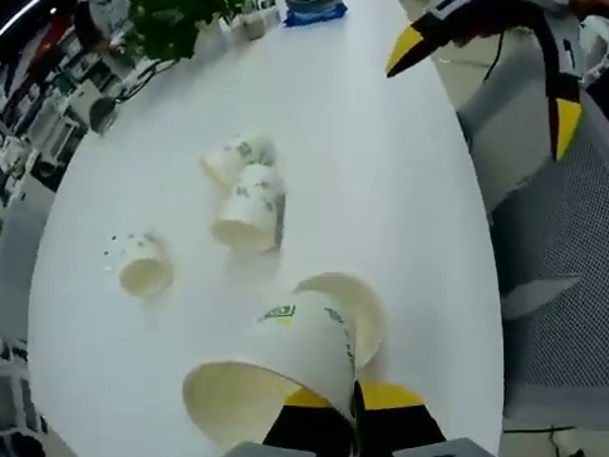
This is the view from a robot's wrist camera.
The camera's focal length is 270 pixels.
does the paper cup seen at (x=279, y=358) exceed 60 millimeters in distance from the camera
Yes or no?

yes

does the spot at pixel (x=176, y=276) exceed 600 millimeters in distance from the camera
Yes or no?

no

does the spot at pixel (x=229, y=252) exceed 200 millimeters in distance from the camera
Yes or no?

yes

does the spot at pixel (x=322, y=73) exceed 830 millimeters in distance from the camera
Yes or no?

no

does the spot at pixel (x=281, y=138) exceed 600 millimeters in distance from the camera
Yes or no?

no

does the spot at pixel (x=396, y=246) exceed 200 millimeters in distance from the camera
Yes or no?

yes

